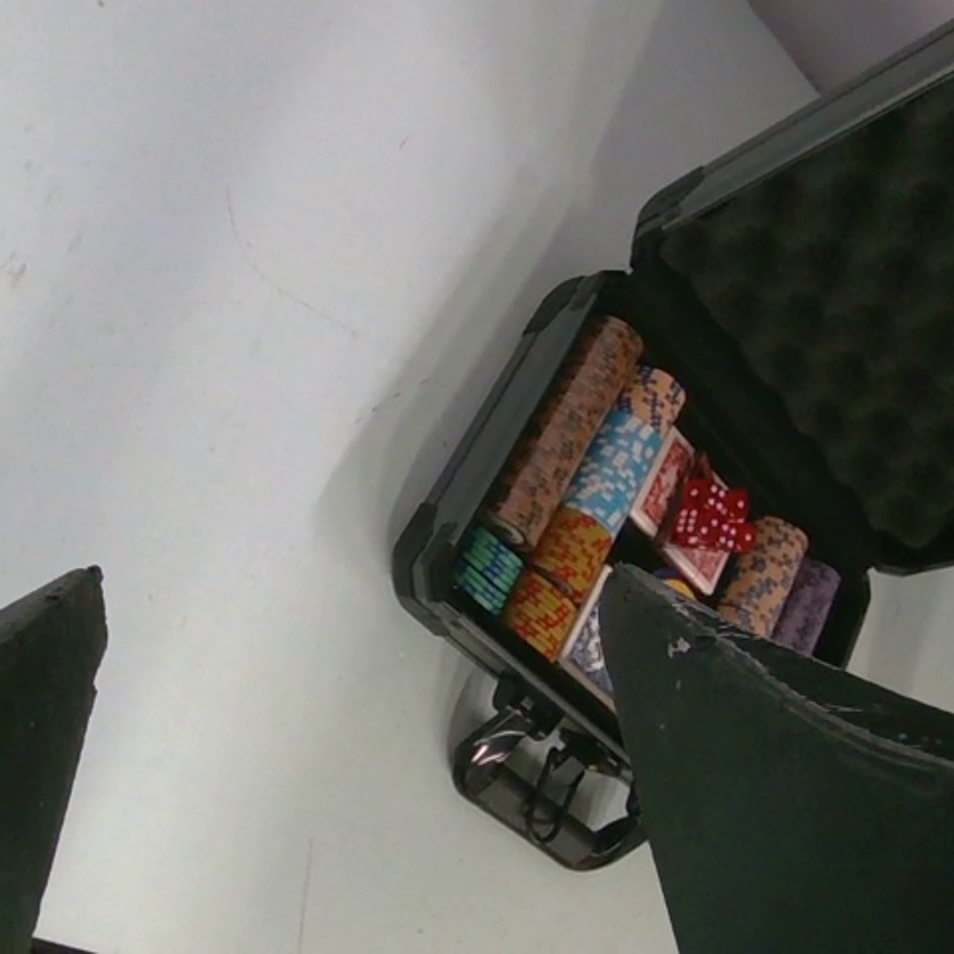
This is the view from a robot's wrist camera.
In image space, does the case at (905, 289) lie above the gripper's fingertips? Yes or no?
yes
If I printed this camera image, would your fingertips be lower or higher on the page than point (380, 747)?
higher
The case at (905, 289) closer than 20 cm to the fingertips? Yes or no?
no
